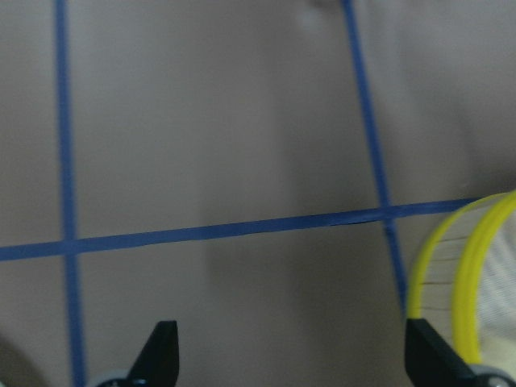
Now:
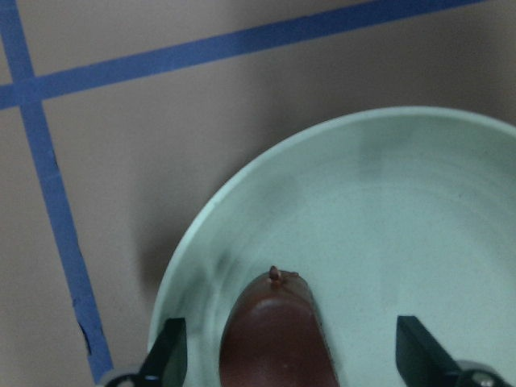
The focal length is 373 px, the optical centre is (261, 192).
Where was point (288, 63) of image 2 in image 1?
out of view
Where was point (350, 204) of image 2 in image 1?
out of view
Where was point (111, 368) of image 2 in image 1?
out of view
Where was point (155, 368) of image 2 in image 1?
on the gripper
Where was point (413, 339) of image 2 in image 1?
on the gripper
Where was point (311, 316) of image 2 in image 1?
out of view
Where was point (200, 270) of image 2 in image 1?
out of view
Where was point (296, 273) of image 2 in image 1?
out of view
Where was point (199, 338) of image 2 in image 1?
out of view
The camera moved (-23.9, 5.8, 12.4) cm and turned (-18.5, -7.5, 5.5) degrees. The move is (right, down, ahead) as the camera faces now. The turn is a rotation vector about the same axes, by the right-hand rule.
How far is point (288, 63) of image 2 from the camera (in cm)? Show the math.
In image 1: out of view, so can't triangulate
Depth by eye ~ 15.9 cm
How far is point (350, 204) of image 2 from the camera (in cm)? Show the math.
In image 1: out of view, so can't triangulate
Depth by eye ~ 16.1 cm
